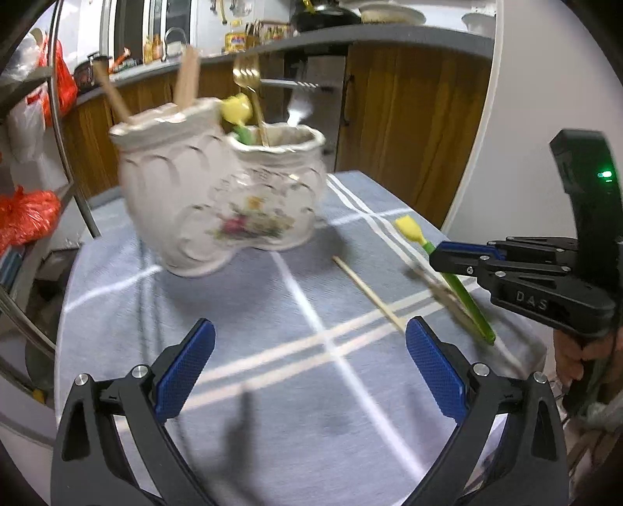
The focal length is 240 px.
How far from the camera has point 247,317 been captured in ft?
0.552

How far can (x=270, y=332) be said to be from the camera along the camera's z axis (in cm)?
16.1

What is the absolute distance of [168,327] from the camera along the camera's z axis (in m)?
0.153

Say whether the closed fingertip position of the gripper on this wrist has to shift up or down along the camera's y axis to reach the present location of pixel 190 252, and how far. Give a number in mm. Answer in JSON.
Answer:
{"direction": "up", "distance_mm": 37}

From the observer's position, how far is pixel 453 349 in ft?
0.255

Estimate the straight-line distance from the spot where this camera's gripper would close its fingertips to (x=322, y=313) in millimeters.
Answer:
47

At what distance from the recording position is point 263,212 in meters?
0.178

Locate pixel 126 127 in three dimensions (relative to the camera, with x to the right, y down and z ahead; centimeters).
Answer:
(-11.0, -7.8, 9.8)

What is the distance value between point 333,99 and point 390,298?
61.7 centimetres

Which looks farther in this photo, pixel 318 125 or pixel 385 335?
pixel 318 125

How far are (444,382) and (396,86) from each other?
534mm

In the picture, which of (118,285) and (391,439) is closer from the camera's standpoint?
(391,439)

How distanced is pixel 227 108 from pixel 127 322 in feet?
0.646

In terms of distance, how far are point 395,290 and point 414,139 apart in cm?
37.6

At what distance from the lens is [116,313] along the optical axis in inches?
5.99

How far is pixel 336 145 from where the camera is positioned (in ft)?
2.146

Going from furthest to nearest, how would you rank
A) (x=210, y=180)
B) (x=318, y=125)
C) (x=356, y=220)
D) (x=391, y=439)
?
(x=318, y=125) > (x=356, y=220) > (x=210, y=180) > (x=391, y=439)

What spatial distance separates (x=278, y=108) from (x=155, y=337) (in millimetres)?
1013

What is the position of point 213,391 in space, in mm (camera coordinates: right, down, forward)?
(-60, 86, 125)

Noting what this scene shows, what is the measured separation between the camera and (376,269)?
209 millimetres

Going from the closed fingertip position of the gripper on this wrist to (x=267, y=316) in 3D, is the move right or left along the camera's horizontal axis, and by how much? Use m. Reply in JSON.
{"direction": "left", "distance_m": 0.030}

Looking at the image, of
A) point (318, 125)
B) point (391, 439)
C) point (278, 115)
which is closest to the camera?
point (391, 439)

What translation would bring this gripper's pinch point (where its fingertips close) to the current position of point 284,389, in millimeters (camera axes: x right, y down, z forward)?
(-14, 48, 1)

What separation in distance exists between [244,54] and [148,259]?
0.234 meters

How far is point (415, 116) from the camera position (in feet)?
1.272

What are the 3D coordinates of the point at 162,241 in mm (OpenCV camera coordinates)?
(-104, -10, 150)
